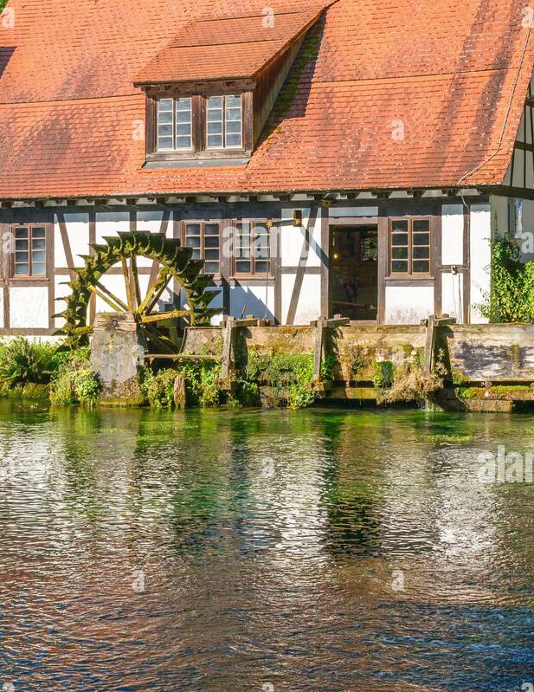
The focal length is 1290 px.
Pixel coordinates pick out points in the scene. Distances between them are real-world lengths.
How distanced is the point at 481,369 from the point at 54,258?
8.70 meters

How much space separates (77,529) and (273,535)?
1.96 m

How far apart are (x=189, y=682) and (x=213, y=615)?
1405 millimetres

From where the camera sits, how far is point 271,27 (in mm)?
24454

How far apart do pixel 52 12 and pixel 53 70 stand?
2066 mm

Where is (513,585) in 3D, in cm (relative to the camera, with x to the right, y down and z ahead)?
(202, 196, 1064)

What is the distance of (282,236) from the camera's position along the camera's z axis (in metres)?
22.5

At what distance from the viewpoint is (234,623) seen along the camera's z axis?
9831 mm

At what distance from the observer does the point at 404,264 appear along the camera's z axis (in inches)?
856

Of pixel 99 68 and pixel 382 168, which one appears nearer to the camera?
pixel 382 168

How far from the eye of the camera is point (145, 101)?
2395 centimetres

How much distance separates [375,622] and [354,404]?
11054 mm

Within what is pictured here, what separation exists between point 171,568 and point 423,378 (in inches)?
354

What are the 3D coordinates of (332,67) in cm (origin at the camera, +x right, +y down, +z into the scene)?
(123, -518, 2382)

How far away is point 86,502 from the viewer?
1398 cm

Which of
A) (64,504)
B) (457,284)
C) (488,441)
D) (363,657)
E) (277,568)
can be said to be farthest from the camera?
(457,284)

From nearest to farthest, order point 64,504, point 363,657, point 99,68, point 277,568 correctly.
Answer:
1. point 363,657
2. point 277,568
3. point 64,504
4. point 99,68

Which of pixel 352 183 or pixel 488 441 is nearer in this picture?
pixel 488 441

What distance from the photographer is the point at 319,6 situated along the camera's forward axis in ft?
81.8

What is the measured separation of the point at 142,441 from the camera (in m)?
17.7

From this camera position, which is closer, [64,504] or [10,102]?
[64,504]

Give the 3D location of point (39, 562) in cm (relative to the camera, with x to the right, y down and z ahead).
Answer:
(-204, 193, 1165)

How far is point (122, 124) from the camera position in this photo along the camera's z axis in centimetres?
2455
